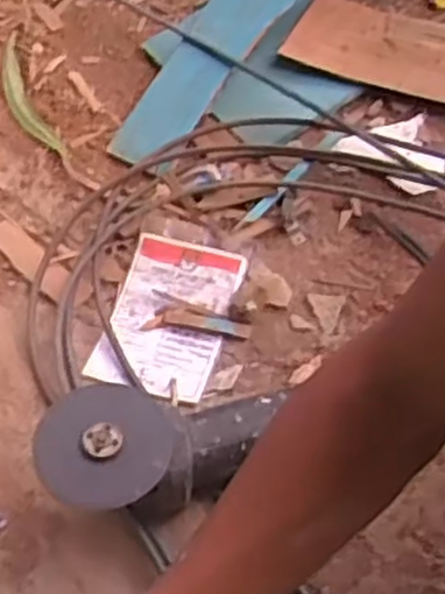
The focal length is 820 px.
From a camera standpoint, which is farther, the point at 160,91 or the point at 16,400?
the point at 160,91

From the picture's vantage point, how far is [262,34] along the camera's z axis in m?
0.913

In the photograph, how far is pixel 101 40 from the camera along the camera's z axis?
3.292ft

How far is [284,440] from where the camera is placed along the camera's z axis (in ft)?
1.490

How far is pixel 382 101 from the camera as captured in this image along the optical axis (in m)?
0.914

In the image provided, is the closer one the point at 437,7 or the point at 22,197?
the point at 22,197

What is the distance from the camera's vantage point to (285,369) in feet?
2.459

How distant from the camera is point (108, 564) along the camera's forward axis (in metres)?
0.661

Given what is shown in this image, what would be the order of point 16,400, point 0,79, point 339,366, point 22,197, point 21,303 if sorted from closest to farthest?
1. point 339,366
2. point 16,400
3. point 21,303
4. point 22,197
5. point 0,79

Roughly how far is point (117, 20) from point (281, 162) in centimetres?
32.0

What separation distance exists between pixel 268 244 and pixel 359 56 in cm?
26.7

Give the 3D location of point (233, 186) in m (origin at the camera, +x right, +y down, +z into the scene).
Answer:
(0.011, -0.112, 0.835)

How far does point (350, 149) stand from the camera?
881 mm

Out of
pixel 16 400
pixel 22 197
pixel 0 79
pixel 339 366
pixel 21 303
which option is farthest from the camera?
pixel 0 79

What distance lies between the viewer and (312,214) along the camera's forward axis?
0.840 meters

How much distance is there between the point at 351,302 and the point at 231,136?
8.77 inches

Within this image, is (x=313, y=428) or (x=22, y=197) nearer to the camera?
(x=313, y=428)

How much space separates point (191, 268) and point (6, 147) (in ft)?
0.906

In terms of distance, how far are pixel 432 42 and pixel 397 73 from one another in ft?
0.225

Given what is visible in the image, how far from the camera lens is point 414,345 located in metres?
0.435

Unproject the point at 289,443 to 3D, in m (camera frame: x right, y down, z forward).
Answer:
(0.036, 0.080, 0.455)

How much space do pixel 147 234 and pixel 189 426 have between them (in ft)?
0.826

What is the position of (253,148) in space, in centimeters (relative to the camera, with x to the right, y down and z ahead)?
(3.2, -15.7, 86.6)
